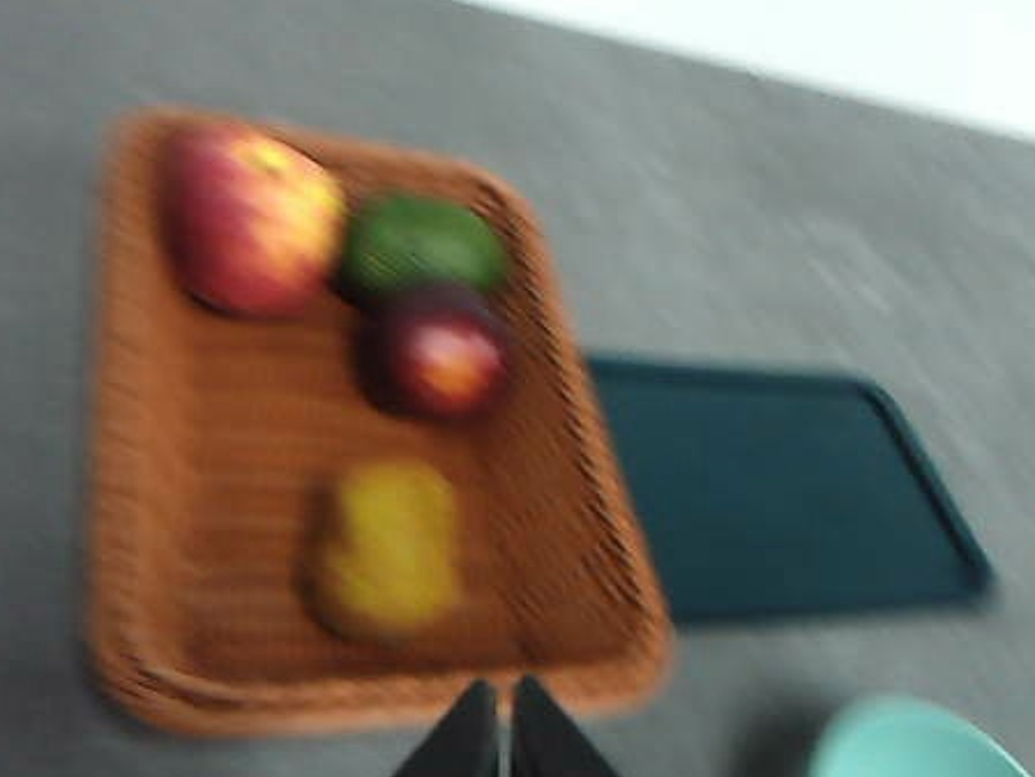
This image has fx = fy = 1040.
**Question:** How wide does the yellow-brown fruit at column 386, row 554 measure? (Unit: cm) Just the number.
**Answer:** 5.3

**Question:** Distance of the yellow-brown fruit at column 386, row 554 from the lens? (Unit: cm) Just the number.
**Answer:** 36.2

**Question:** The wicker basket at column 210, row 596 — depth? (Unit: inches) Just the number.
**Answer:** 14.9

